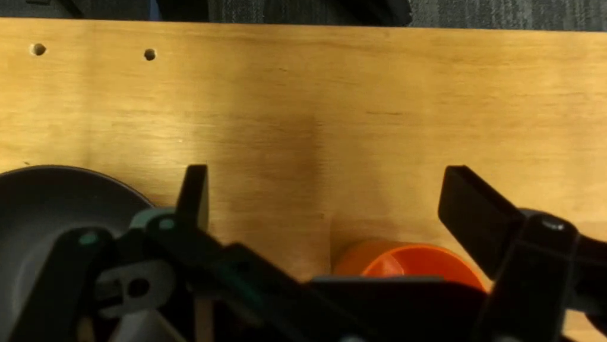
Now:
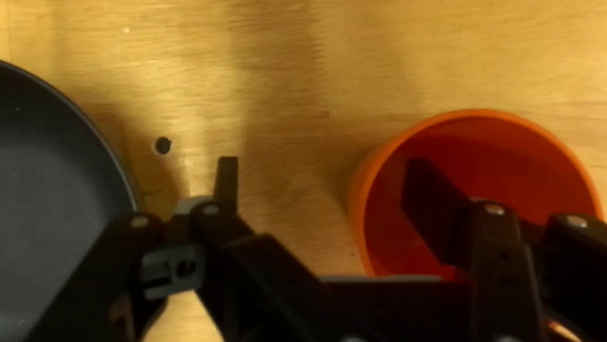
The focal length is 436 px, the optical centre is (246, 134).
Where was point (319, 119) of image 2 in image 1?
[317, 219]
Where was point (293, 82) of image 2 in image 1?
[300, 190]
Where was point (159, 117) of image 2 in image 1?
hidden
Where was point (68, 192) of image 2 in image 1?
hidden
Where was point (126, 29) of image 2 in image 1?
[180, 140]
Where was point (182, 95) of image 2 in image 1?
[217, 193]
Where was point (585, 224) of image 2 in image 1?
on the gripper
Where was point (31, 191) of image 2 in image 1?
hidden
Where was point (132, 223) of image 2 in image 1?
on the gripper
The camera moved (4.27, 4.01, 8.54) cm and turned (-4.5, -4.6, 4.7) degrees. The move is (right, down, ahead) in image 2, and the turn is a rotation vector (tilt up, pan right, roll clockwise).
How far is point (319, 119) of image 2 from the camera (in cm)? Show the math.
Same point in image 1: (317, 219)
Lens distortion: small
Without the rotation = (317, 219) rotated by (4.5, 4.6, -4.7) degrees = (358, 178)
Disparity in y = 178 − 119 = 59 px
Pixels from centre = 178 − 134 = 44 px
Depth = (focal length × move down − pixels from centre × move ahead) / disparity = (436 × 4.01 − 44 × 8.54) / 59 = (1748.36 − 375.76) / 59 = 1372.6 / 59 = 23.3 cm
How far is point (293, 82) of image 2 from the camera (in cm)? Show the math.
Same point in image 1: (300, 190)
Lens distortion: small
Without the rotation = (300, 190) rotated by (4.5, 4.6, -4.7) degrees = (339, 150)
Disparity in y = 150 − 82 = 68 px
Pixels from centre = 150 − 134 = 16 px
Depth = (focal length × move down − pixels from centre × move ahead) / disparity = (436 × 4.01 − 16 × 8.54) / 68 = (1748.36 − 136.64) / 68 = 1611.72 / 68 = 23.7 cm
